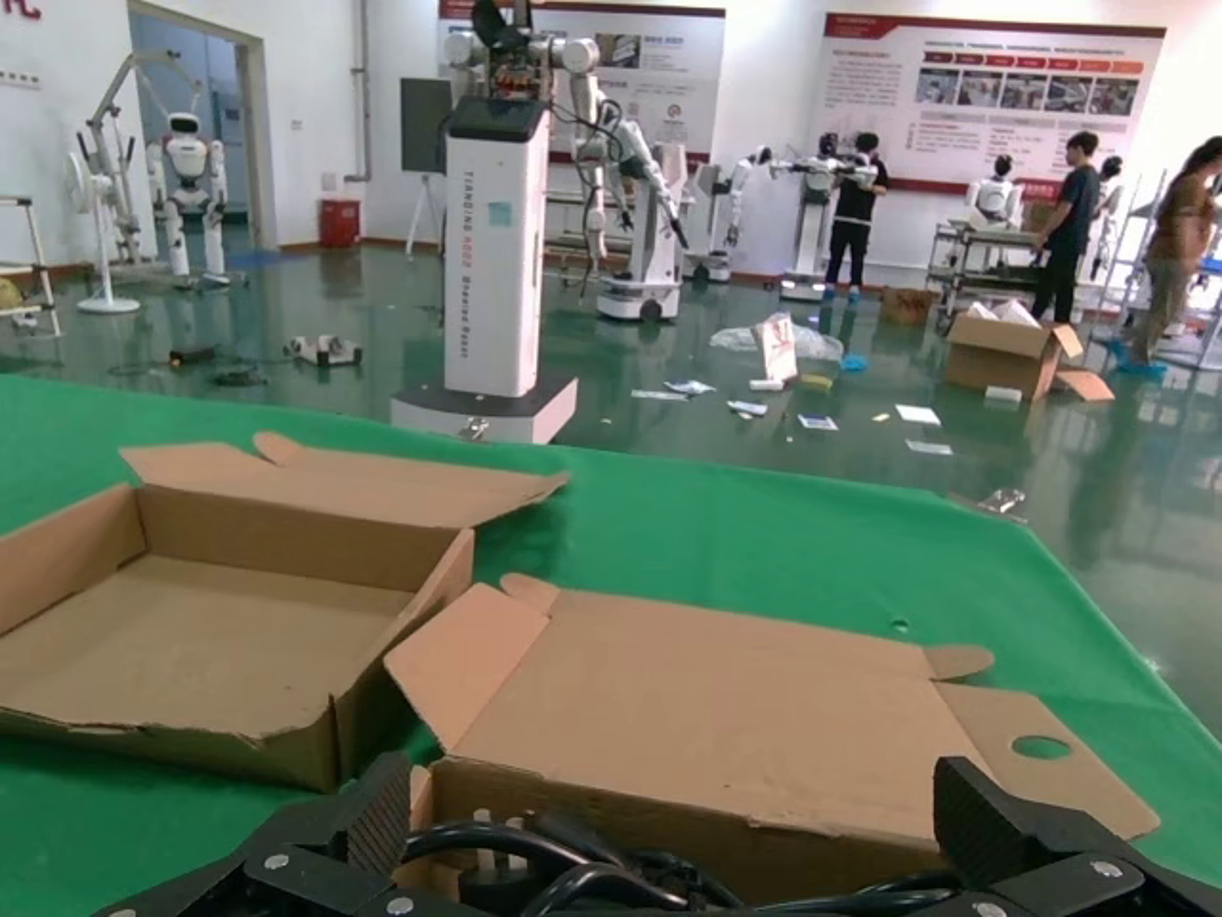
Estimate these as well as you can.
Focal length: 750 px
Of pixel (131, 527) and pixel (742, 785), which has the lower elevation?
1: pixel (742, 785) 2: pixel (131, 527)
2

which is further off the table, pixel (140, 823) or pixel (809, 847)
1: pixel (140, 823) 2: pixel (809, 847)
2

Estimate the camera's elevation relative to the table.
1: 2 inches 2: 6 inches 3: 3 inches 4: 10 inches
4

